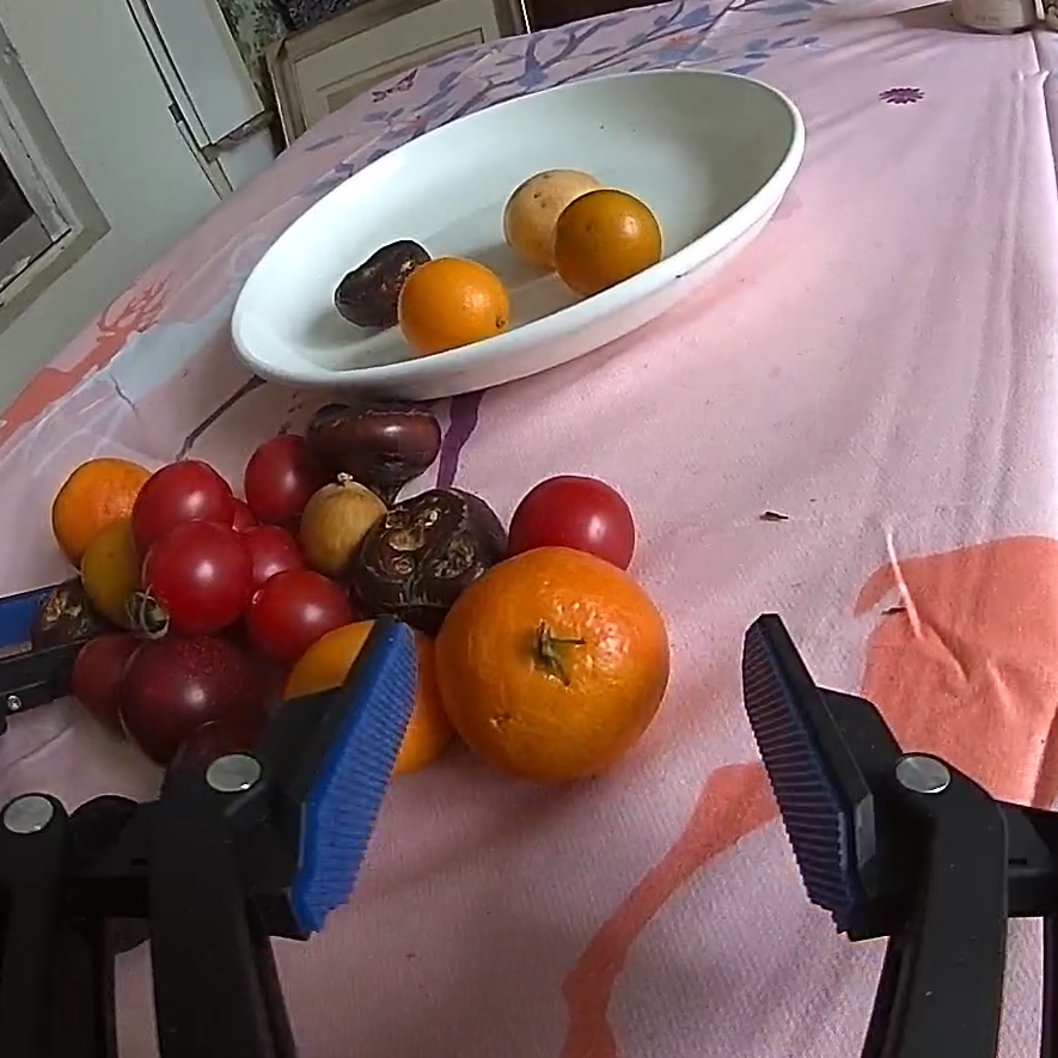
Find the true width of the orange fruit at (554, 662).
roughly 4.4 centimeters
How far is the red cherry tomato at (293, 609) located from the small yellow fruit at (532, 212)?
Somewhere around 17.2 centimeters.
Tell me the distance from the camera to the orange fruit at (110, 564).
Roughly 19.9 centimeters from the viewpoint.
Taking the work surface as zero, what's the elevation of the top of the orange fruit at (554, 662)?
Its top is 3.7 centimeters up.
